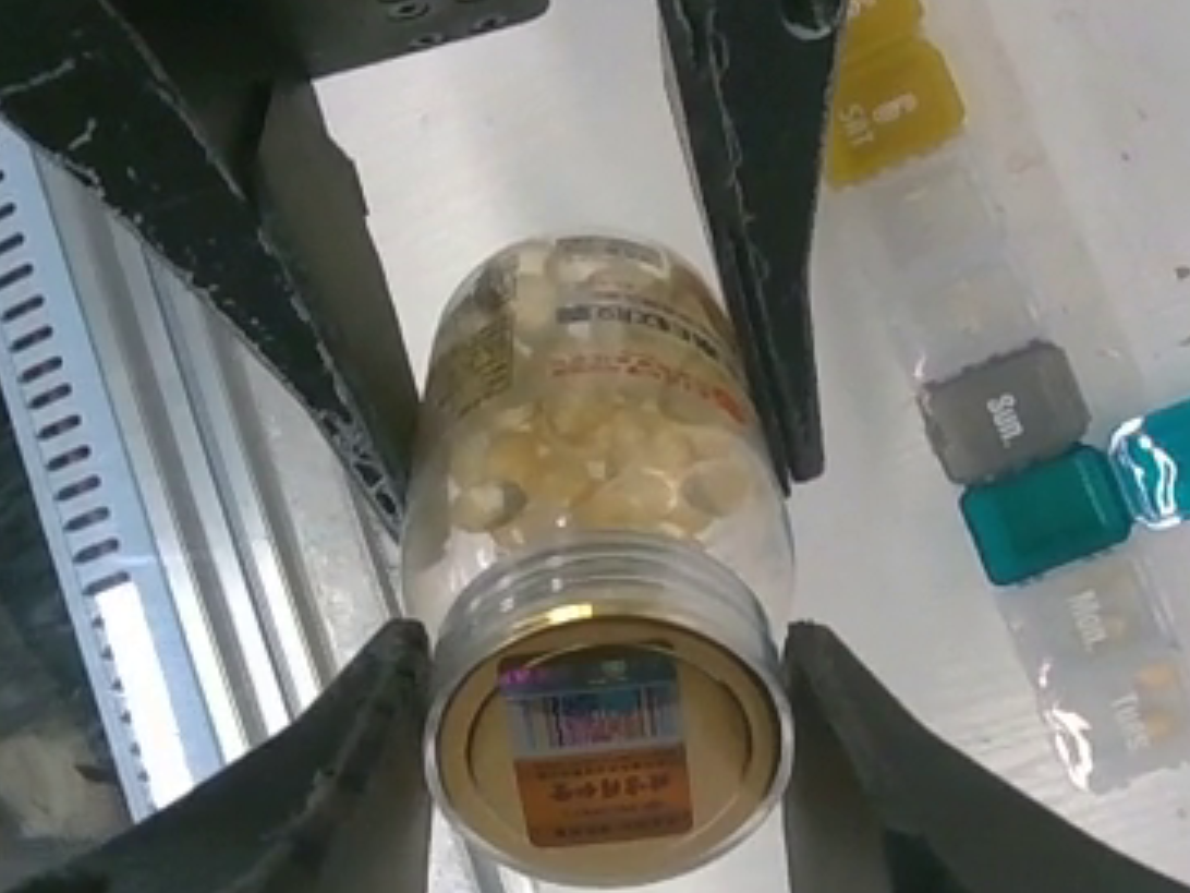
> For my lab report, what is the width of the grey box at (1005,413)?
0.028 metres.
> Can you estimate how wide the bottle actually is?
0.048 metres.
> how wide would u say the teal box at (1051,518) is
0.025 metres.
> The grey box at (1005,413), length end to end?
0.040 metres.
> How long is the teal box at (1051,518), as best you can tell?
0.039 metres.
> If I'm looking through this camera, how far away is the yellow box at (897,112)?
0.336 metres.
